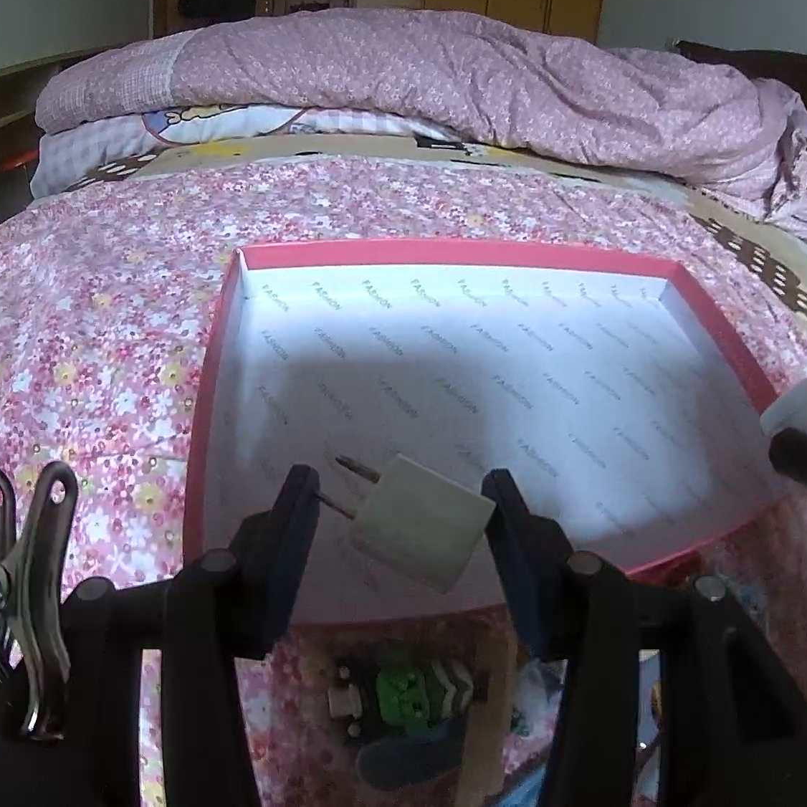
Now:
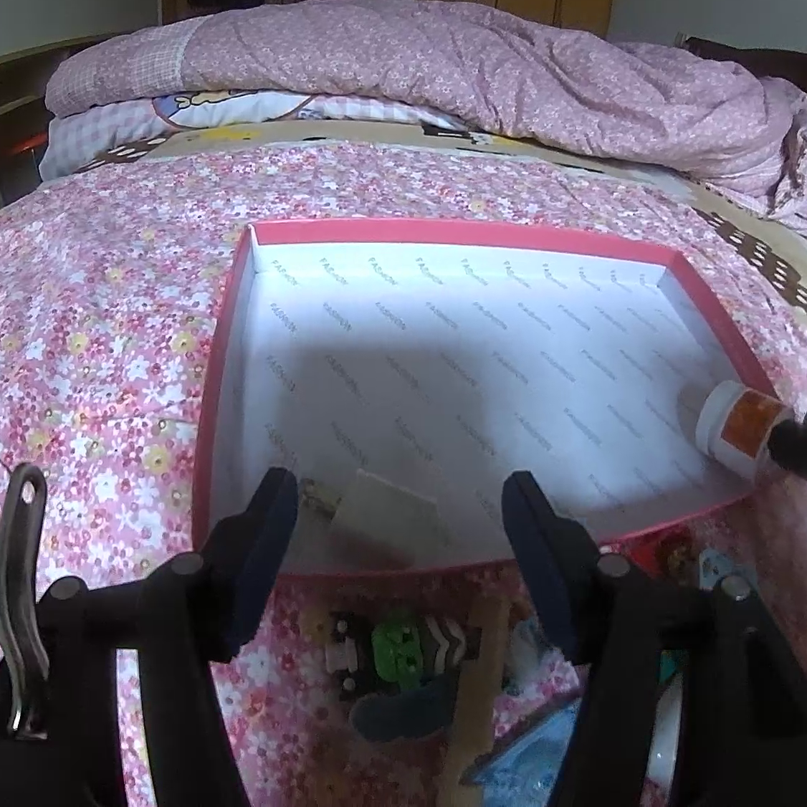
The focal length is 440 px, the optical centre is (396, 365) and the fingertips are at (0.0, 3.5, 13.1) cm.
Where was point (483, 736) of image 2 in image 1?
[493, 776]
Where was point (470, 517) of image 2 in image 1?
[474, 554]
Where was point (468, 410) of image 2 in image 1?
[469, 438]
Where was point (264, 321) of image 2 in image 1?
[254, 349]
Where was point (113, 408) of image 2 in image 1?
[102, 444]
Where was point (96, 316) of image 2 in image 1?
[83, 345]
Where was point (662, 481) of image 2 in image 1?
[671, 504]
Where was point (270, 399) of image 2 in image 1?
[262, 432]
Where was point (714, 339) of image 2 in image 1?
[718, 352]
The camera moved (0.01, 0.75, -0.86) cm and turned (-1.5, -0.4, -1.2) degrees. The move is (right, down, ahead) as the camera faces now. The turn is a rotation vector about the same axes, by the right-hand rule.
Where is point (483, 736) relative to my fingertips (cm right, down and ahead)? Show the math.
In image 1: (493, 776)
Lens distortion: too large to triangulate
Estimated depth ≈ 9.7 cm
Right of the camera ≈ 2.7 cm
Down from the camera ≈ 11.4 cm
From the fingertips = (right, down, depth) - fingertips = (2.7, 11.4, 9.7) - (0.0, 3.5, 13.1) = (2.7, 7.9, -3.4) cm
Between the fingers? no
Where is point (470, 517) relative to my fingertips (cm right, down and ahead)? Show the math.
In image 1: (474, 554)
Lens distortion: too large to triangulate
Estimated depth ≈ 15.9 cm
Right of the camera ≈ 2.8 cm
Down from the camera ≈ 5.8 cm
From the fingertips = (right, down, depth) - fingertips = (2.8, 5.8, 15.9) - (0.0, 3.5, 13.1) = (2.8, 2.3, 2.8) cm
Between the fingers? no
